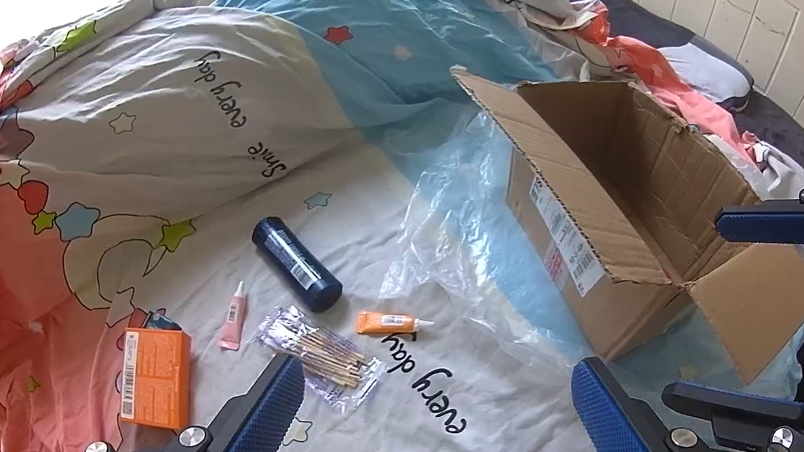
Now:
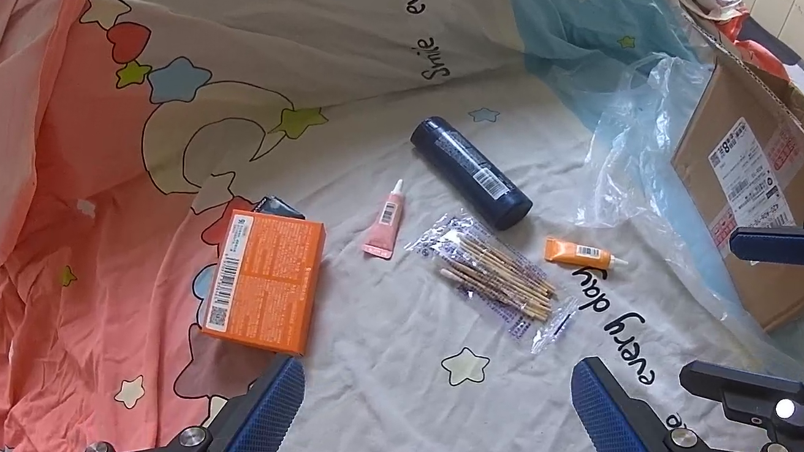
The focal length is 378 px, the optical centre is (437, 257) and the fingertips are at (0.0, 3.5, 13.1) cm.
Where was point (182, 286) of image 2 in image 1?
[109, 385]
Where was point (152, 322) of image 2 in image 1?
[93, 414]
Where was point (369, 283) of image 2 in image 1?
[225, 371]
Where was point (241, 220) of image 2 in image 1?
[131, 335]
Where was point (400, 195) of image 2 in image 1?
[241, 295]
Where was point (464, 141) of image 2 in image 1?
[290, 236]
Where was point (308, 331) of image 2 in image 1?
[188, 413]
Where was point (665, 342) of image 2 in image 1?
[474, 391]
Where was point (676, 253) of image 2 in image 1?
[475, 308]
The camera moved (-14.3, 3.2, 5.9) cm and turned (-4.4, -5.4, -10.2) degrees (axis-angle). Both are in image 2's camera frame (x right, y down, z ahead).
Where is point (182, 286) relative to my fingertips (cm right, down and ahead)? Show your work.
Match in image 1: (109, 385)
Lens distortion: too large to triangulate
Depth ~ 27.8 cm
Right of the camera ~ -22.5 cm
Down from the camera ~ 2.6 cm
From the fingertips = (right, down, depth) - fingertips = (-22.5, 2.6, 27.8) - (0.0, 3.5, 13.1) = (-22.5, -0.9, 14.7) cm
Would the fingertips close on that exact spot? no
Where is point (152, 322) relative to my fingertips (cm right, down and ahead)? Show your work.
Match in image 1: (93, 414)
Lens distortion: too large to triangulate
Depth ~ 24.4 cm
Right of the camera ~ -23.5 cm
Down from the camera ~ 5.3 cm
From the fingertips = (right, down, depth) - fingertips = (-23.5, 5.3, 24.4) - (0.0, 3.5, 13.1) = (-23.5, 1.8, 11.3) cm
Would the fingertips close on that exact spot? no
